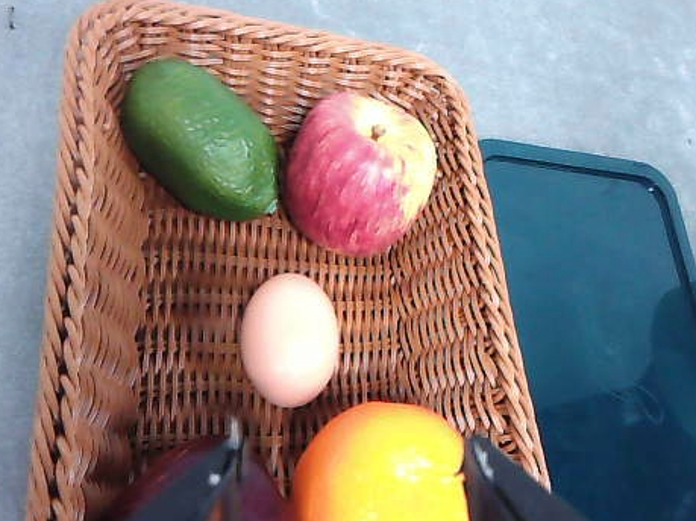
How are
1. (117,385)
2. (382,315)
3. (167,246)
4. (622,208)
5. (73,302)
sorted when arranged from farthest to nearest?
(622,208), (382,315), (167,246), (117,385), (73,302)

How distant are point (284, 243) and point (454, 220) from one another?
8.8 centimetres

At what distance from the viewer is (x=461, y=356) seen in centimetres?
32.3

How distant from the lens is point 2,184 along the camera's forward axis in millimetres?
334

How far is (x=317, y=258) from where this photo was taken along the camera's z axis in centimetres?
36.0

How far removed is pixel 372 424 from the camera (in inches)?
10.59

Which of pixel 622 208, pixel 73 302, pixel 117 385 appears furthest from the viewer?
pixel 622 208

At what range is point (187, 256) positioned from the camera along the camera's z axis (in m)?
0.336

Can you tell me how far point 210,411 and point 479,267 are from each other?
0.142m

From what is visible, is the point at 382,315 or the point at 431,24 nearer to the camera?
the point at 382,315

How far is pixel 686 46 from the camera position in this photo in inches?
22.99

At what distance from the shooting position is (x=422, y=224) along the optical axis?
0.366 meters

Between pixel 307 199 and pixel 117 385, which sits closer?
pixel 117 385

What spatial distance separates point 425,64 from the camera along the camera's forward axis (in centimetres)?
37.2

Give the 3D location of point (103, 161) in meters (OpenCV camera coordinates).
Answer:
(-0.103, -0.042, 0.297)

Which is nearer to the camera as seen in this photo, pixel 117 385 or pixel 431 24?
pixel 117 385

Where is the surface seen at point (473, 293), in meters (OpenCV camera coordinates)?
(0.060, 0.016, 0.327)

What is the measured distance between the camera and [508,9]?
52.6cm

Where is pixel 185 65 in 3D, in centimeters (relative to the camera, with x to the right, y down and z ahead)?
(-7.3, -8.7, 31.6)

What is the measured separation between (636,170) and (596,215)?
0.176 feet

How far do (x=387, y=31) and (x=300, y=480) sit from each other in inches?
12.51

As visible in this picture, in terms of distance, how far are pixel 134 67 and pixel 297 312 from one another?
0.144 m

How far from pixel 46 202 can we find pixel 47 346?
0.377 ft
